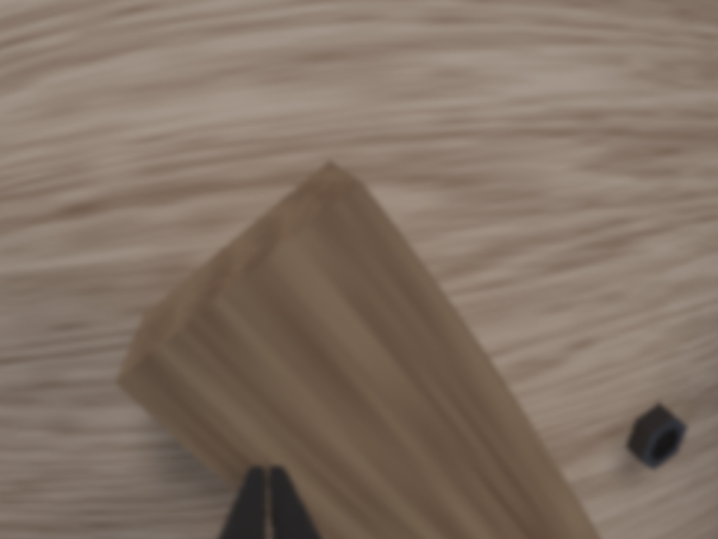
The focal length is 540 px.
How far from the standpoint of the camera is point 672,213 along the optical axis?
4.69 inches

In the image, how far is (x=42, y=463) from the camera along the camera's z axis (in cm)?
10.5

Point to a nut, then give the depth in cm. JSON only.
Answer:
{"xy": [648, 431], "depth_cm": 13.1}

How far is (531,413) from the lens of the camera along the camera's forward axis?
127mm

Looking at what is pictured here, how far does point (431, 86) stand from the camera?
0.321 ft

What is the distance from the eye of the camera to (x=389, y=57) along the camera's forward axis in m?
0.095

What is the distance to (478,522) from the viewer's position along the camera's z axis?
0.321ft

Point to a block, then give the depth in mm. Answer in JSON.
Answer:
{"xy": [363, 410], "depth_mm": 83}

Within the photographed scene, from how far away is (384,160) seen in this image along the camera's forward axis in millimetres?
100
